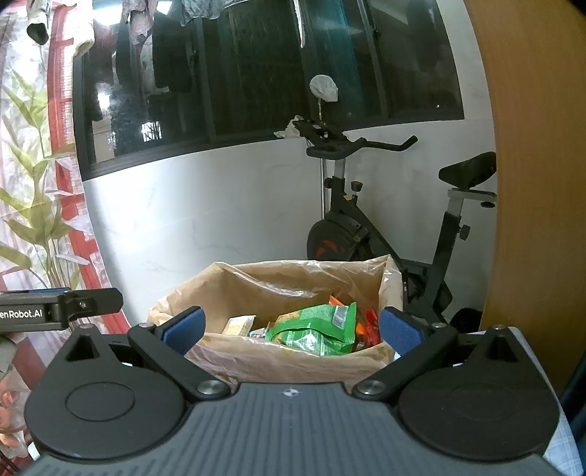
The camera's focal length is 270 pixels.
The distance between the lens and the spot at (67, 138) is 586 millimetres.
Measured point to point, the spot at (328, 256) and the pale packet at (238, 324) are 1033 millimetres apart.
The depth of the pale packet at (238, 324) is 441 millimetres.
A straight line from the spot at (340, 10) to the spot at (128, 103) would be 1432 millimetres long.
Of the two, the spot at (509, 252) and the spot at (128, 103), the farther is the spot at (128, 103).
